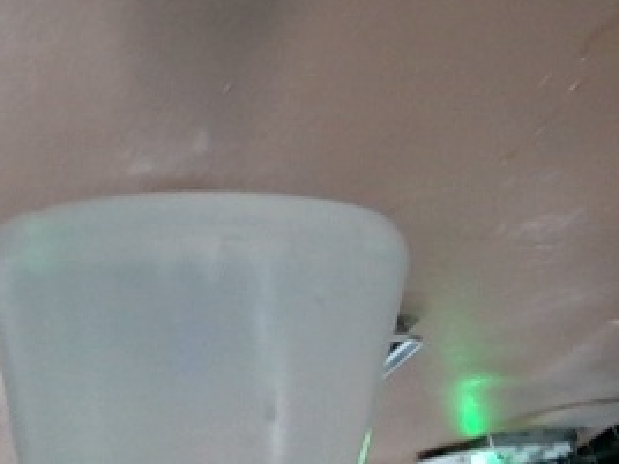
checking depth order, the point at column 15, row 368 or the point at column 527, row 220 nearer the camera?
point at column 15, row 368
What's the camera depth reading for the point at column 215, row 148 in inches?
15.3
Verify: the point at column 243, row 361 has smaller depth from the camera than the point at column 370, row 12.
yes
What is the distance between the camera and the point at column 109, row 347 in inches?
5.3
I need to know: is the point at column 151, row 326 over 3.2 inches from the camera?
yes
